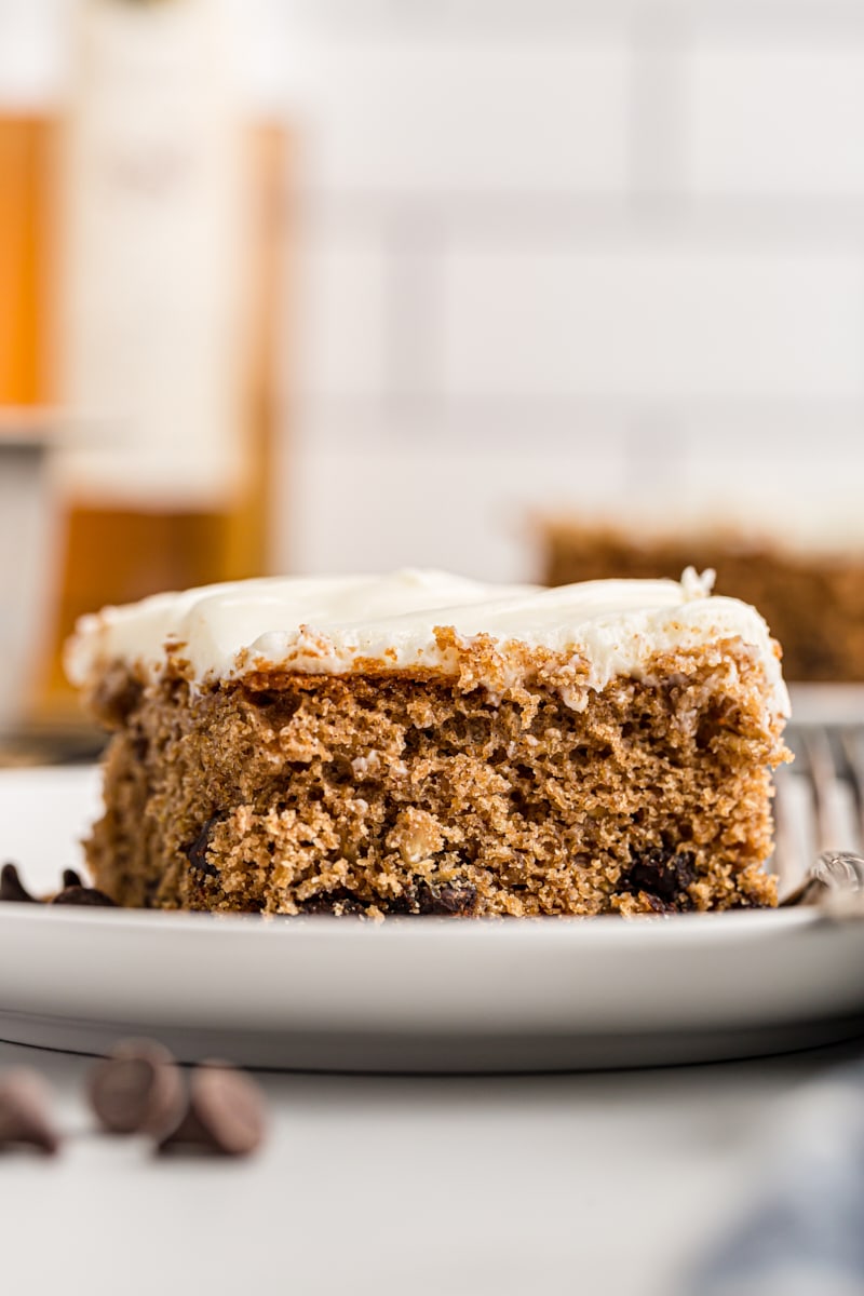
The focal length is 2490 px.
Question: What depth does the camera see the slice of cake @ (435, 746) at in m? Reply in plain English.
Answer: The slice of cake @ (435, 746) sits 0.281 metres from the camera.

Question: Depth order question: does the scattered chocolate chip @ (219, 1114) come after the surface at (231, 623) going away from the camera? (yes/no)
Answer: no

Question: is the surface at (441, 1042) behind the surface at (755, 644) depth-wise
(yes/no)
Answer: no

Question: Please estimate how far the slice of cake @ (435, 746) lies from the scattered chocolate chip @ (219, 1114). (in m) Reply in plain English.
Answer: The distance from the slice of cake @ (435, 746) to the scattered chocolate chip @ (219, 1114) is 0.072 metres.

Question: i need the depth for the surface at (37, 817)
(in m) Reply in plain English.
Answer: Looking through the camera, the surface at (37, 817) is about 0.340 metres away.

